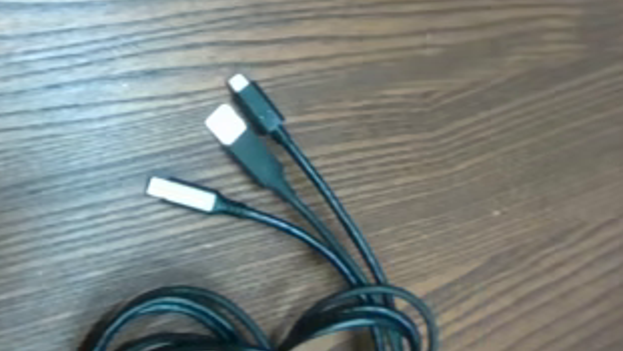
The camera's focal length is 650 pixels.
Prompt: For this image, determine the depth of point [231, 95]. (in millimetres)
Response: About 283 mm

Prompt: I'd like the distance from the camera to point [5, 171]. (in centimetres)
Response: About 24.0 cm

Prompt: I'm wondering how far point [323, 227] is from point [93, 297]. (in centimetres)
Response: About 10.4 cm

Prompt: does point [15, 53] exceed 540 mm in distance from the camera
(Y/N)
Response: N

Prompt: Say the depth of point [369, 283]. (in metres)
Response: About 0.294 m

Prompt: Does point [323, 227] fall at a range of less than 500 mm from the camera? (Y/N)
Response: Y

